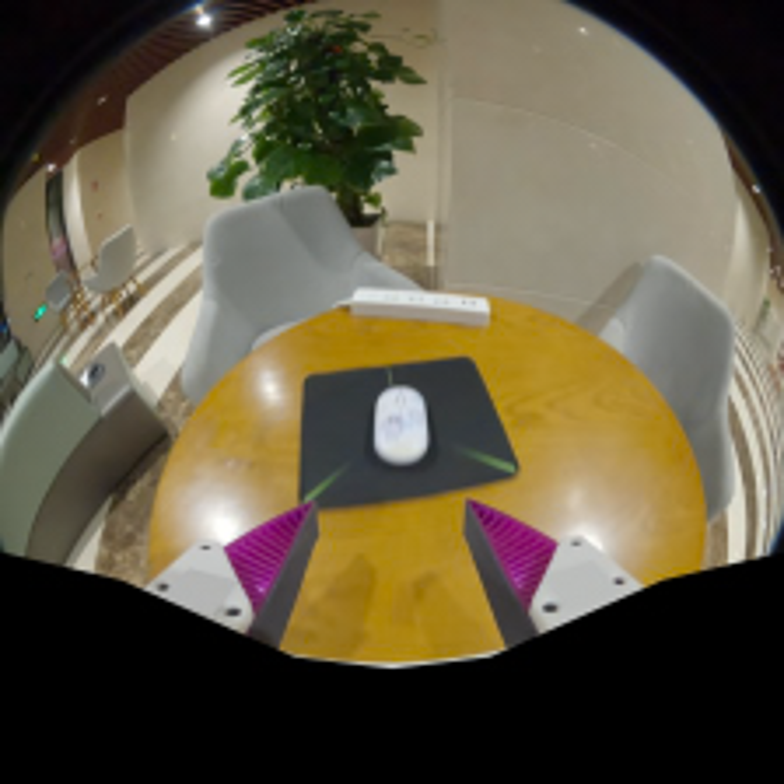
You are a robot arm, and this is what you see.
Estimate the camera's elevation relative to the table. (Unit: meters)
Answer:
0.307
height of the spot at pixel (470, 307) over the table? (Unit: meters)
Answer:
0.029
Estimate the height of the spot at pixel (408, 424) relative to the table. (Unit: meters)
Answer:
0.030
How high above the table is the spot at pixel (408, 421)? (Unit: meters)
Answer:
0.030
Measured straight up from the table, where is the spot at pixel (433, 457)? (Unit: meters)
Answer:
0.000
